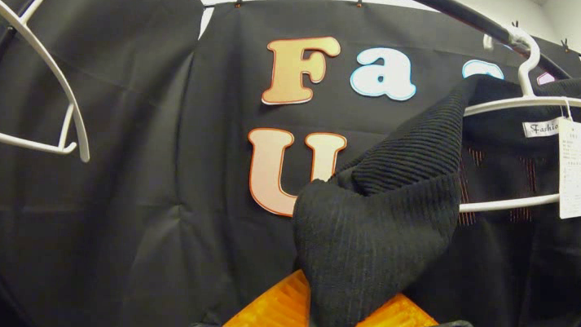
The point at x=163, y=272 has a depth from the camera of 772 millimeters.
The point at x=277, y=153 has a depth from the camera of 825 millimeters.
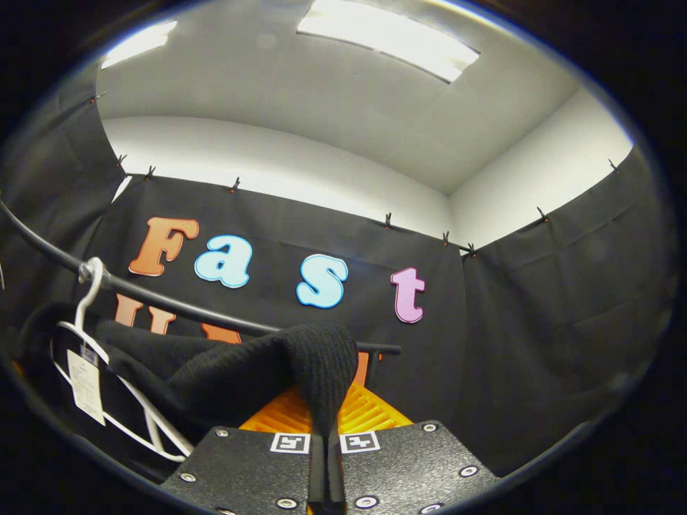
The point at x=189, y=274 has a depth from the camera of 774 millimeters.
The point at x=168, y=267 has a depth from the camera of 751 millimeters.
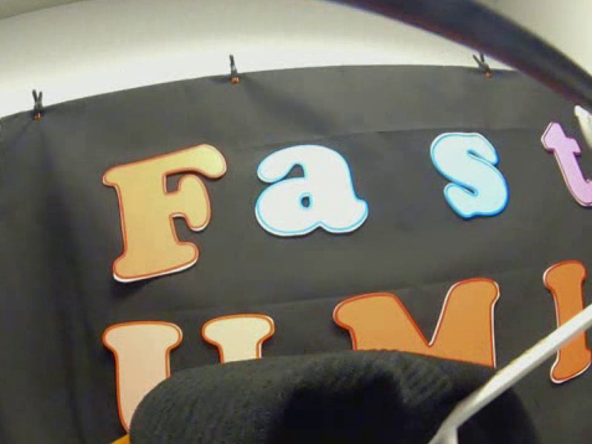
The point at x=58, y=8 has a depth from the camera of 1276 millimeters.
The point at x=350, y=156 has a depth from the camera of 846 millimeters.
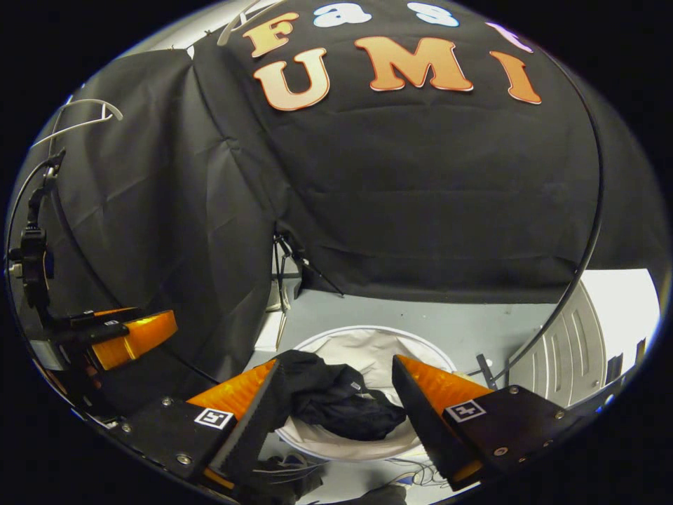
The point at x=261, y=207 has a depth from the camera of 1059 millimeters.
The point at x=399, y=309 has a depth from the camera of 1205 millimeters.
